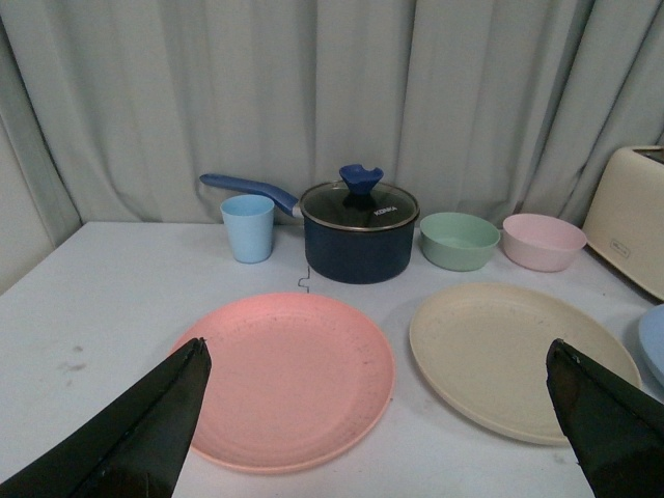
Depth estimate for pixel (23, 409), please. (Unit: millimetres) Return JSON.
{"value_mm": 393}
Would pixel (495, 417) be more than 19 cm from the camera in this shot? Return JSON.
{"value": true}
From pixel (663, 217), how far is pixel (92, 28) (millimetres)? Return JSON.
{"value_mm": 777}
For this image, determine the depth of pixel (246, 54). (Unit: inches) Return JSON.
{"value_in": 21.4}
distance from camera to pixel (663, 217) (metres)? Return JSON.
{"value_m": 0.524}
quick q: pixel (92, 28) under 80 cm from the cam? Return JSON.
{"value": true}
